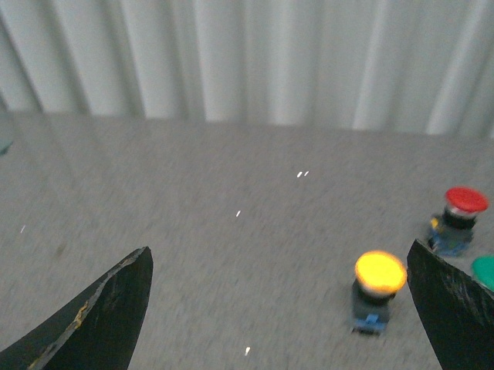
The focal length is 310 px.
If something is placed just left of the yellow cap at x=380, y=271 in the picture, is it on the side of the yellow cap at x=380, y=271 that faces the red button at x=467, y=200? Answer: No.
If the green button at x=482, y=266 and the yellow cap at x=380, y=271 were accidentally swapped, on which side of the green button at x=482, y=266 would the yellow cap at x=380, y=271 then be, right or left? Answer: Right.
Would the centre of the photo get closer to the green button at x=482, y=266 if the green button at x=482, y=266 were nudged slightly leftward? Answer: Yes.
